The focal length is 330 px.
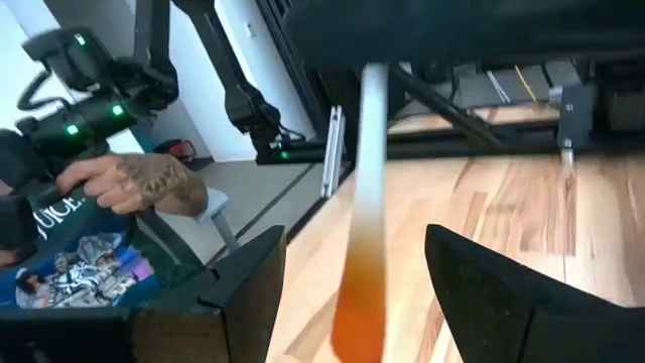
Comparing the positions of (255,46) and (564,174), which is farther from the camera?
(255,46)

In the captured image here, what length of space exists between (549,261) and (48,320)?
0.337 m

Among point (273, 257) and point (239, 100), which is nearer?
point (273, 257)

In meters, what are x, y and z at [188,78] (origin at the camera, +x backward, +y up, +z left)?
(-2.501, 0.793, 1.087)

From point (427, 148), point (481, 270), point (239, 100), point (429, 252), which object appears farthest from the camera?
point (239, 100)

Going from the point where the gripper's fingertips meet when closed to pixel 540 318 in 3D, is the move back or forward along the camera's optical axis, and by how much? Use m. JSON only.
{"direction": "back", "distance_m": 0.053}

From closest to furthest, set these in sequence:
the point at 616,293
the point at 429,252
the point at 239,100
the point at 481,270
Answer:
the point at 481,270
the point at 429,252
the point at 616,293
the point at 239,100

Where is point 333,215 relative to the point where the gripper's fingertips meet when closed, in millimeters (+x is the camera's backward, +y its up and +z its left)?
(-356, -30, 6)

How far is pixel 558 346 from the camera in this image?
0.053 metres

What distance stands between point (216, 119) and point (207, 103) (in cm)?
14.1

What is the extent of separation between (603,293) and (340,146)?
1.260 ft

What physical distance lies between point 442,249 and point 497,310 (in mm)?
25

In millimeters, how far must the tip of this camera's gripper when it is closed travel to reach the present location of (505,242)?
265

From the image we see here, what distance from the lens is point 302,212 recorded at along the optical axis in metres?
0.548

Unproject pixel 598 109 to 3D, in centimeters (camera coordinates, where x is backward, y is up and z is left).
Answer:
(-38.5, 8.5, -31.9)

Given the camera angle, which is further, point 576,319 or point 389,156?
point 389,156

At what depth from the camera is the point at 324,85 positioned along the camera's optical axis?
52.6 cm

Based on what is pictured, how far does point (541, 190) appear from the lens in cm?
36.1

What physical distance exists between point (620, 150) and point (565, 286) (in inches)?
16.36

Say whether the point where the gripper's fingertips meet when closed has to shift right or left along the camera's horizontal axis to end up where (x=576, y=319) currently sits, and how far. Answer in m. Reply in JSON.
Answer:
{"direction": "right", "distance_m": 0.028}

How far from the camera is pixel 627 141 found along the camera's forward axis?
36.3 centimetres

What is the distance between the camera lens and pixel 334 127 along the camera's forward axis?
540mm

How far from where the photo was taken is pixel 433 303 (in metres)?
0.288

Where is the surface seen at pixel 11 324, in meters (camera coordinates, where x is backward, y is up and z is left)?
(-0.034, -0.015, 0.033)

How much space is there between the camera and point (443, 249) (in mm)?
91

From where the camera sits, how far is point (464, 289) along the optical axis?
8.1cm

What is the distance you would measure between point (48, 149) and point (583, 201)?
543 mm
